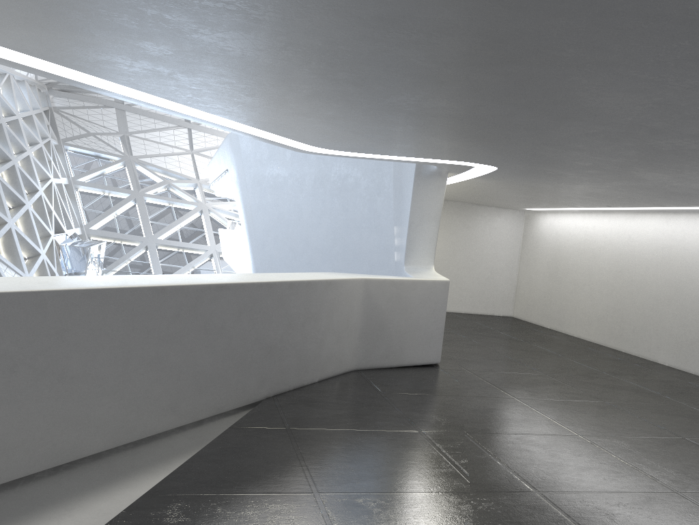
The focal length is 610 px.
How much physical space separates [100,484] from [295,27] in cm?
439

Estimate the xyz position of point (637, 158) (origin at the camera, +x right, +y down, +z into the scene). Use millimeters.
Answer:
(3952, -1417, 8295)

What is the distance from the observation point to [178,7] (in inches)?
158

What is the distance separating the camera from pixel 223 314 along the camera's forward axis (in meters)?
7.53

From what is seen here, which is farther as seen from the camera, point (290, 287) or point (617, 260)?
point (617, 260)

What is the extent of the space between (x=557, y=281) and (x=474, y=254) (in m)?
3.05

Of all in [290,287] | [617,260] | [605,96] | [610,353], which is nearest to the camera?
[605,96]

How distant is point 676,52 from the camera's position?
415 cm

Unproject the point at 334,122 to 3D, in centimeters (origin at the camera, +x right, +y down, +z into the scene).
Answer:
(-19, -175, 759)

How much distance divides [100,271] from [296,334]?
123 ft

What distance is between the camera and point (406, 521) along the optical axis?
5.32m

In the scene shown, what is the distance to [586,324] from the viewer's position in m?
18.1

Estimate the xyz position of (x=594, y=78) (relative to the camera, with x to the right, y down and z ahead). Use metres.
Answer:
(2.00, -1.50, 4.93)

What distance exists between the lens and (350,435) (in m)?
7.41

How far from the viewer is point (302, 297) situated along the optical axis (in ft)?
29.7

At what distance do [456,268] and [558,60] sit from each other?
55.6ft

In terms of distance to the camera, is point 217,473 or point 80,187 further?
point 80,187

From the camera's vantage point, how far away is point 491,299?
856 inches

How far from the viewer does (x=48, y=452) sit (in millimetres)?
5599

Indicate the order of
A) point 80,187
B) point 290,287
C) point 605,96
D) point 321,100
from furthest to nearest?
point 80,187 → point 290,287 → point 321,100 → point 605,96

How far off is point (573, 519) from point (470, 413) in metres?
3.19

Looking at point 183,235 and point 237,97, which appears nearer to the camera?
point 237,97

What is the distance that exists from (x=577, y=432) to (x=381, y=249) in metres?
8.97
